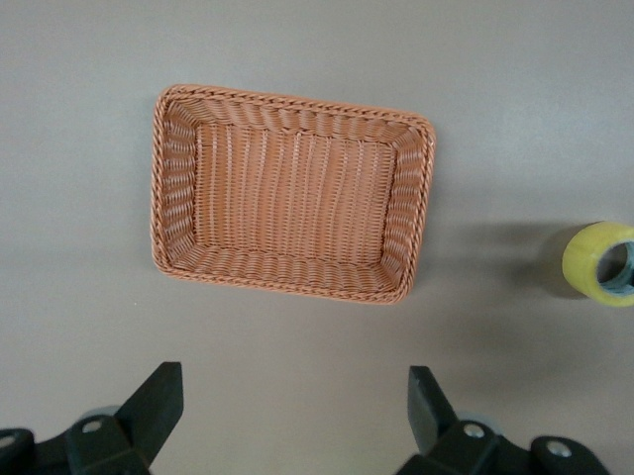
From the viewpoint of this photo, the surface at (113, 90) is 50.8 centimeters away.
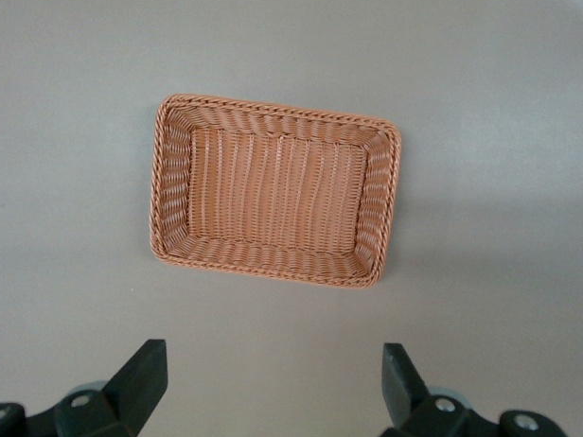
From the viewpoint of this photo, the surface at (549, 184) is 55.8 centimeters away.
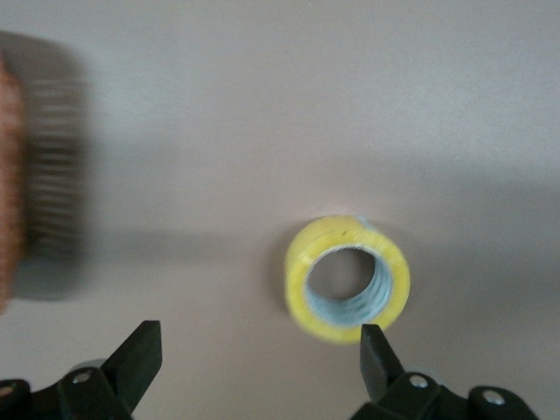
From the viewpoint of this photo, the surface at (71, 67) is 28.4 centimeters away.
